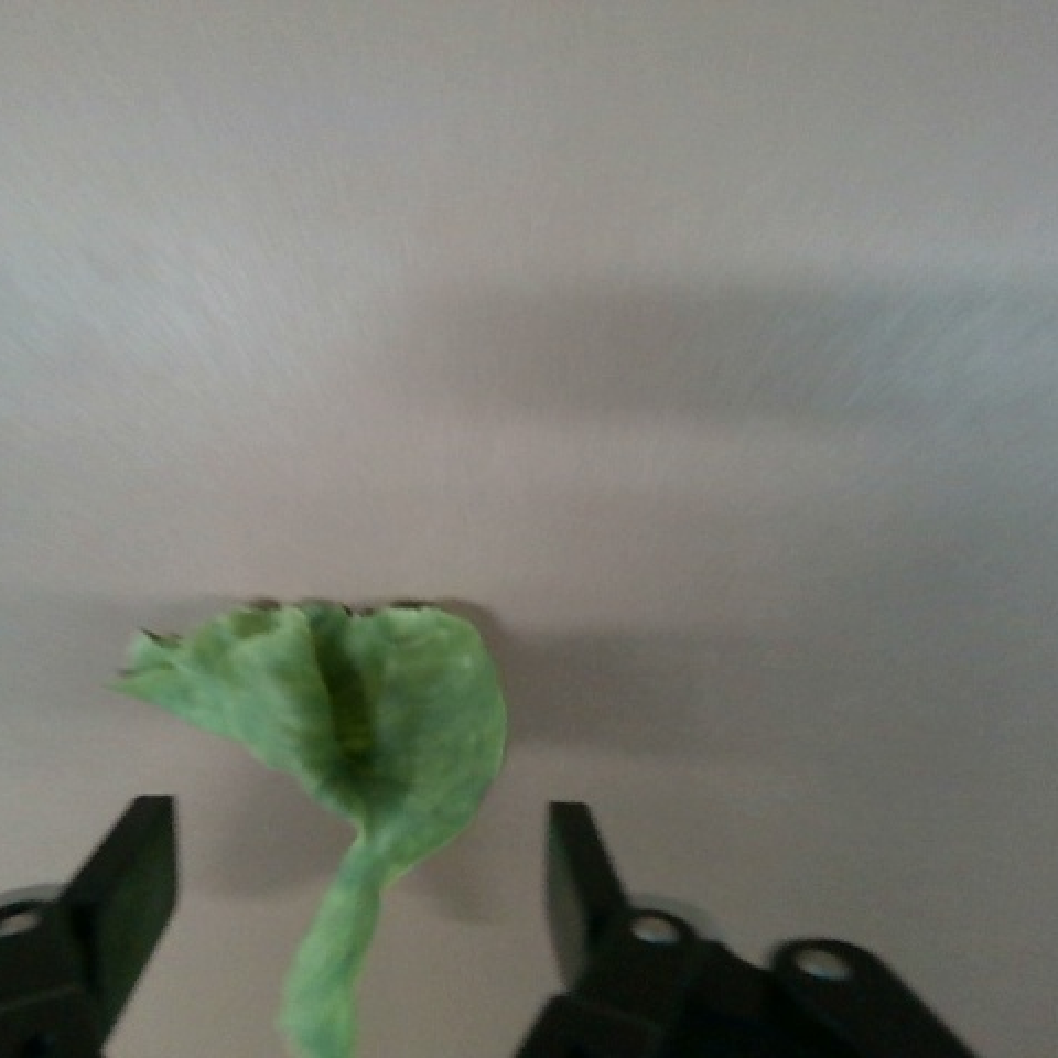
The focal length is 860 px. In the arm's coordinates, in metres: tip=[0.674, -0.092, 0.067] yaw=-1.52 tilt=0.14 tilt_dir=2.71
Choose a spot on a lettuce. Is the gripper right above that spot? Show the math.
Lettuce: at (342, 728)
Going straight down, the gripper lands at: (383, 761)
Error right in the picture ≈ -0.010 m
Error up in the picture ≈ 0.008 m
Picture right, in the arm's axes = (cos(yaw), sin(yaw)) = (cos(-1.52), sin(-1.52)) = (0.051, -0.999)
Picture up, in the arm's axes = (-sin(yaw), cos(yaw)) = (0.999, 0.051)
Move = error right × picture right + error up × picture up = -0.010 × (0.051, -0.999) + 0.008 × (0.999, 0.051) = (0.007, 0.010) m
Target = tip + move = (0.674, -0.092) + (0.007, 0.010) = (0.681, -0.082) m
Length of the move = √(0.007² + 0.010²) = 0.012 m
Lined up (within 0.02 m)? 0.012 < 0.02, so yes
